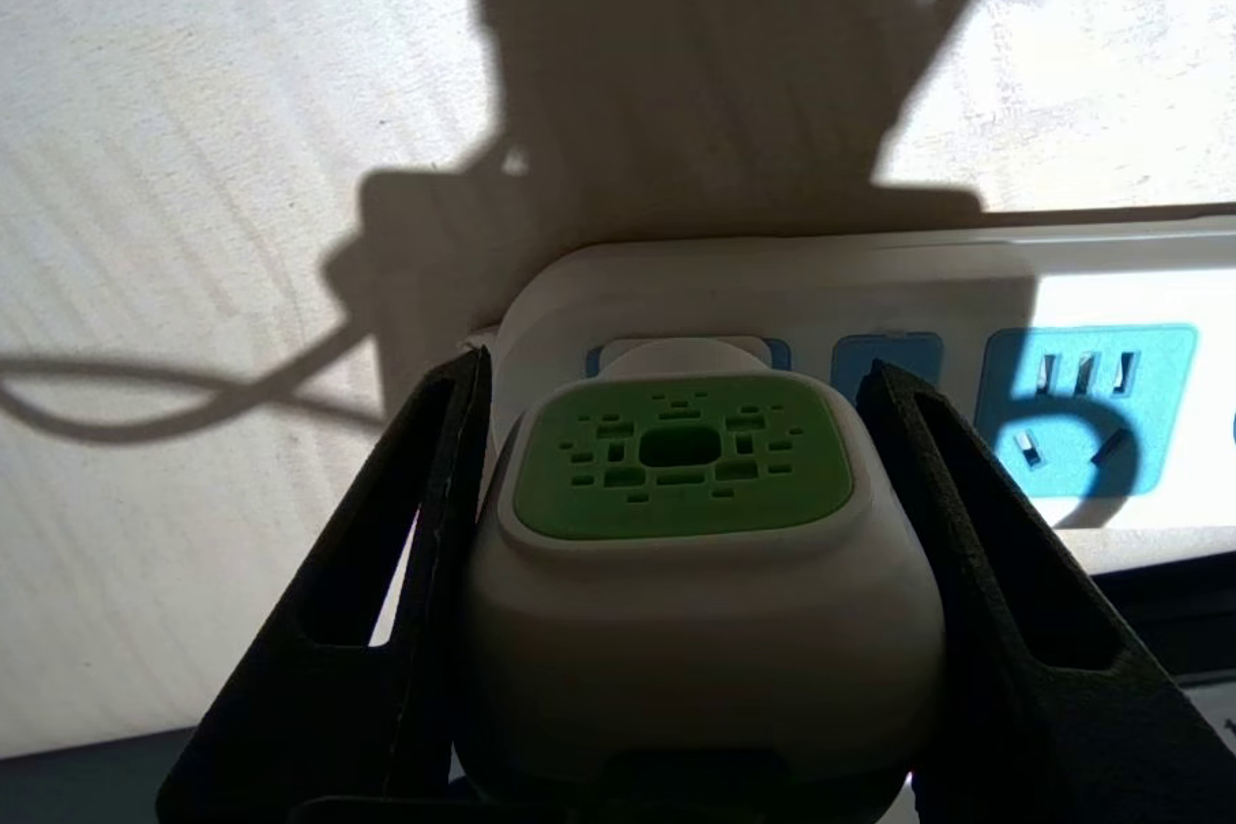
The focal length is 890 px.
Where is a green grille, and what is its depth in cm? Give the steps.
Pixel: (668, 455)
Endpoints: (522, 464), (843, 450)
Size in pixels = √((843 - 522)² + (464 - 450)²) = 321 px
Physical size ≈ 3.2 cm
Distance = focal length · physical size / size in pixels = 890 · 3.2 / 321 = 8.9 cm
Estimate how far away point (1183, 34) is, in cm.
14.9
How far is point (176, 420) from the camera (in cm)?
19.4
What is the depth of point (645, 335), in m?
0.149
